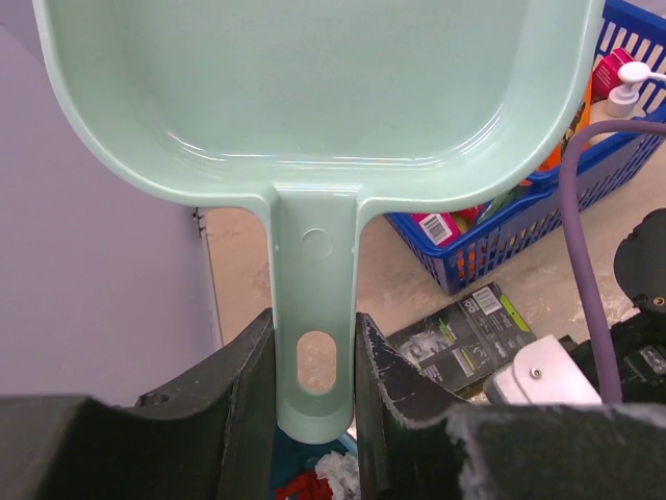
Not the length, the width: how wide is the handle?
Answer: 25 mm.
distance from camera to the mint-green plastic dustpan?
Answer: 131 mm.
What is the direct line distance between the mint-green plastic dustpan at x=319, y=117 and the handle at x=313, y=234?
Answer: 40 mm.
